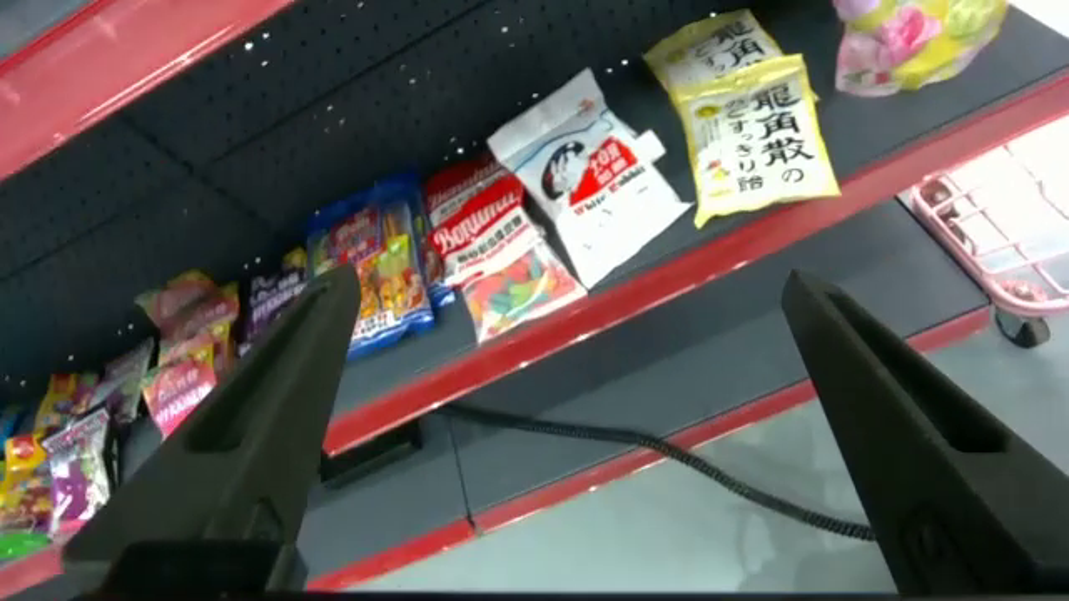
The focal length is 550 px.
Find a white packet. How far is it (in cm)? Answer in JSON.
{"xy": [570, 149], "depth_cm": 60.4}
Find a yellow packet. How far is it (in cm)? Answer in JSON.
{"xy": [752, 126], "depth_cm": 56.3}
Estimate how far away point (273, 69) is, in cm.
58.4
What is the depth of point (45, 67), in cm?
25.9
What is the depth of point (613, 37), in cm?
66.9
